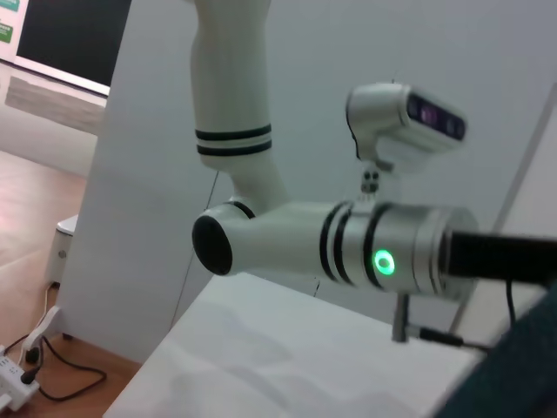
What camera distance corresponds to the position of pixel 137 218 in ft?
4.887

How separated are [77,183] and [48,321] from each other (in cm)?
158.4

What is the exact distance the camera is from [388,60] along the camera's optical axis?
1255 mm

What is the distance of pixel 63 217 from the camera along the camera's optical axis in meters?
2.483

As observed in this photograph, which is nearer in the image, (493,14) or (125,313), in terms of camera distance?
(493,14)

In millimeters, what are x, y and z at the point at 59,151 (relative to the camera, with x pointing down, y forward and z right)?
(-343, 3086, -1306)

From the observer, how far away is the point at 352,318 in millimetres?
647

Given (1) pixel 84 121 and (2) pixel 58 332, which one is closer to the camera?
(2) pixel 58 332

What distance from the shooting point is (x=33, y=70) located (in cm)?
355.3

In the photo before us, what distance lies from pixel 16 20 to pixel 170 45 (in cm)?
274.1

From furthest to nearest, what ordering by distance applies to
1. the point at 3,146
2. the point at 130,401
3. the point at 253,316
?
the point at 3,146
the point at 253,316
the point at 130,401

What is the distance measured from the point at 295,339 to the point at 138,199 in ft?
3.336

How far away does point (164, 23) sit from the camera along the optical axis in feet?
4.444

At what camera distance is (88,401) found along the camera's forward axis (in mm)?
1417

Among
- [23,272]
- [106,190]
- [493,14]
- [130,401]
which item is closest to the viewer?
[130,401]

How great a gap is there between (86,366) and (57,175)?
172.8 centimetres

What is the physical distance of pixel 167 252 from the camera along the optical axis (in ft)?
4.892

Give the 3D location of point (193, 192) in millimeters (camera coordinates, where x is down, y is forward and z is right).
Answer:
(-49, 1420, -245)

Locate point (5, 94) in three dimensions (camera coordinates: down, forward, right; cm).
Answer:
(-76.8, 350.3, -183.6)

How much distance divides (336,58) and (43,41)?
9.536 ft

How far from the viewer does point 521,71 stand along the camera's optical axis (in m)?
1.213

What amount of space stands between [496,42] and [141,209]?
1000 millimetres

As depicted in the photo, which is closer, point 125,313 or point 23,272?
point 125,313
